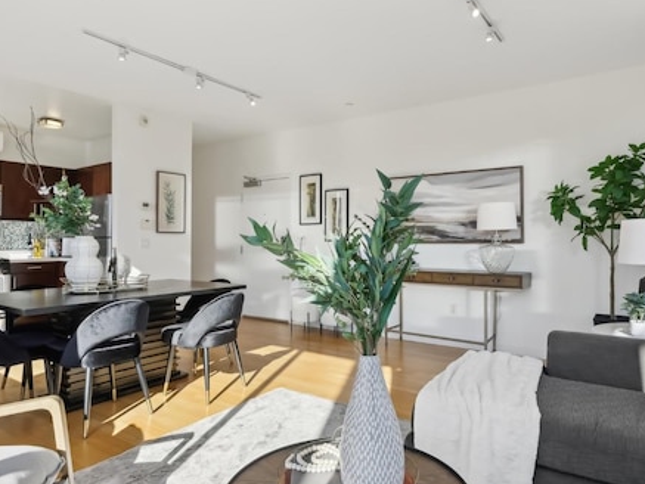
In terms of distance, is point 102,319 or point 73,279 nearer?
point 102,319

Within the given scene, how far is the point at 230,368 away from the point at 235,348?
545 millimetres

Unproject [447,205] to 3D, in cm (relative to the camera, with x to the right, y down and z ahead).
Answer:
(139, -40, 507)

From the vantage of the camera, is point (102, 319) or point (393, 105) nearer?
point (102, 319)

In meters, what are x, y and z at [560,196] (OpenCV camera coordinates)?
(2.08, -0.39, 3.99)

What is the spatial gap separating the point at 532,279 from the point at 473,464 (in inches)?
124

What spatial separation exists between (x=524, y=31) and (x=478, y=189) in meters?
1.78

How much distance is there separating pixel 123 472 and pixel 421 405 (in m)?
1.49

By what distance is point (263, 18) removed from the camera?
10.6 feet

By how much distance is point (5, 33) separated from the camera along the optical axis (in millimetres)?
3433

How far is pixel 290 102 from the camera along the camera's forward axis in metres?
5.20

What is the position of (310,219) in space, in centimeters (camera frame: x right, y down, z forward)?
(-15, -31, 621)

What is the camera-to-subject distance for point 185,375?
3912mm

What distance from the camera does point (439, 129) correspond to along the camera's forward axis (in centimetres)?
517

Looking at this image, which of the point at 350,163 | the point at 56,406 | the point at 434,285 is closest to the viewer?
the point at 56,406

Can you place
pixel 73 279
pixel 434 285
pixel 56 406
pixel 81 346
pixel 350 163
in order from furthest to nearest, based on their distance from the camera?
pixel 350 163 > pixel 434 285 > pixel 73 279 > pixel 81 346 > pixel 56 406

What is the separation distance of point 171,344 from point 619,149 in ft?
13.7

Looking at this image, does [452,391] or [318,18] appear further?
[318,18]

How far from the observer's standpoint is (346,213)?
5.86 meters

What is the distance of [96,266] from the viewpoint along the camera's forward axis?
352 cm

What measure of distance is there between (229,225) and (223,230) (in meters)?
0.16

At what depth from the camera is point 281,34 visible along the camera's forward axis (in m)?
3.49

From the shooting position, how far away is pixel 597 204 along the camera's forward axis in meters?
3.67
